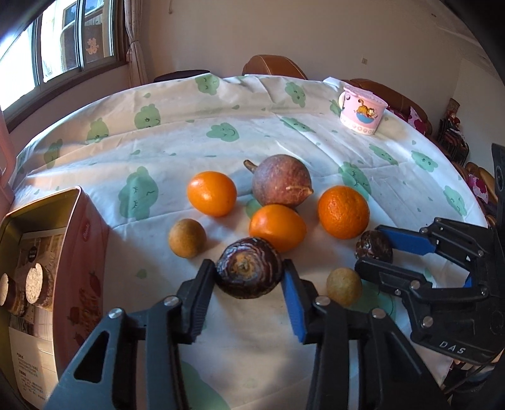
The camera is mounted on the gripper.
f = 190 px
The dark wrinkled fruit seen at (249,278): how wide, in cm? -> ~3.8 cm.
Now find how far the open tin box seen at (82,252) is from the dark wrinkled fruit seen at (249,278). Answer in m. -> ~0.111 m.
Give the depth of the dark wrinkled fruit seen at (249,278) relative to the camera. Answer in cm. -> ~10.3 cm.
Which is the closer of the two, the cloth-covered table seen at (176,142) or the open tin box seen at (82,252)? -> The open tin box.
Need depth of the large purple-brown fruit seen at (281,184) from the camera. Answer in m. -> ~0.131 m.
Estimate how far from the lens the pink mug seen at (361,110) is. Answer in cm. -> ~28.6 cm.
